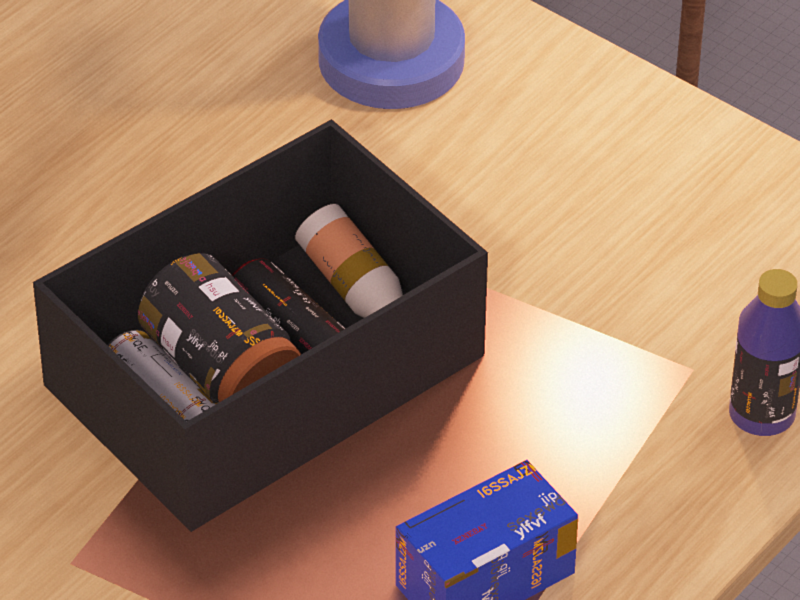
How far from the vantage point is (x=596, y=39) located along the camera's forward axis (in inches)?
118.14

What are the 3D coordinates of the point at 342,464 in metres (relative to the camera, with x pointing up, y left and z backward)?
(-0.131, 0.046, -2.644)

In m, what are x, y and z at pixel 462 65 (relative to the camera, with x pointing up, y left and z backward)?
(0.208, -0.056, -2.957)

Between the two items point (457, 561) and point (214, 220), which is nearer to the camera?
point (457, 561)

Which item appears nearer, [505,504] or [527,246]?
[505,504]

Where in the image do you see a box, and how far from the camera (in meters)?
[489, 541], 2.497 meters

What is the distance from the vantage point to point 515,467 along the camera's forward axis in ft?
8.361

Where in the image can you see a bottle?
(348, 260)

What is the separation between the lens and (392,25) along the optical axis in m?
2.896

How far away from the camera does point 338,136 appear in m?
2.741

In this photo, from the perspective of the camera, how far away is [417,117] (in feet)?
9.605

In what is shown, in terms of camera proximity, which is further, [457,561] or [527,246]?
[527,246]

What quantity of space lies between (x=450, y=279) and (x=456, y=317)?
49 millimetres

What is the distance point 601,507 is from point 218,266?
0.357 m

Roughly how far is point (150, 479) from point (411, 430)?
216 millimetres

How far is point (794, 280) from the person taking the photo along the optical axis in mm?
2582

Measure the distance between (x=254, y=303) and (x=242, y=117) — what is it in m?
0.355

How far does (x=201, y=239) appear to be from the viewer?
2718 mm

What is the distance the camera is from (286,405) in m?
2.580
